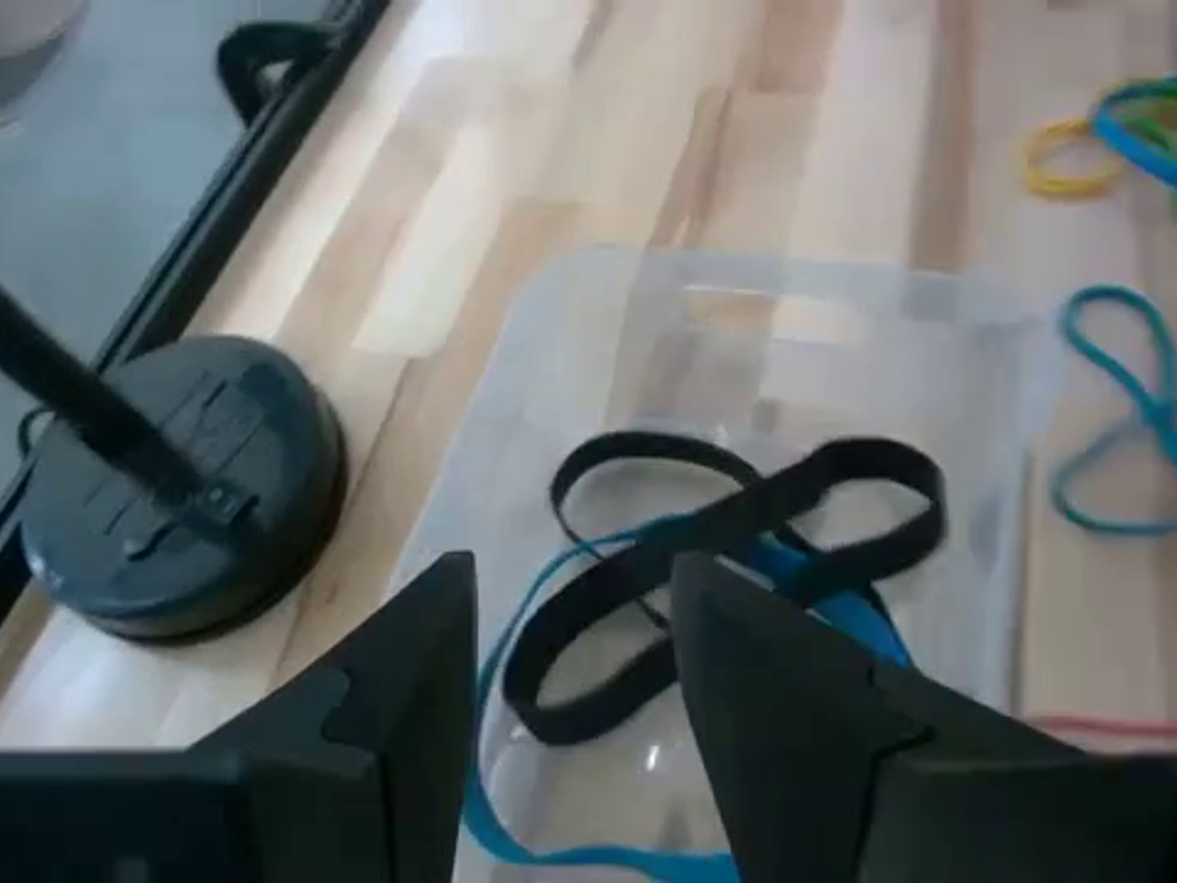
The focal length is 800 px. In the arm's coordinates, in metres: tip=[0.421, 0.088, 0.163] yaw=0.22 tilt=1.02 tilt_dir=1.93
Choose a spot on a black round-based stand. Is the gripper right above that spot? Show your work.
Black round-based stand: at (163, 575)
Where the gripper would land: (659, 827)
Gap right in the picture: about -0.161 m
Gap up in the picture: about 0.084 m
Picture right, in the arm's axes = (cos(yaw), sin(yaw)) = (cos(0.22), sin(0.22)) = (0.976, 0.218)
Picture up, in the arm's axes = (-sin(yaw), cos(yaw)) = (-0.218, 0.976)
Move = gap right * picture right + gap up * picture up = -0.161 * (0.976, 0.218) + 0.084 * (-0.218, 0.976) = (-0.175, 0.047) m
Goal = tip + move = (0.421, 0.088) + (-0.175, 0.047) = (0.246, 0.135) m
Length of the move = sqrt((-0.175)^2 + 0.047^2) = 0.181 m
Lined up (within 0.02 m)? 0.181 >= 0.02, so no
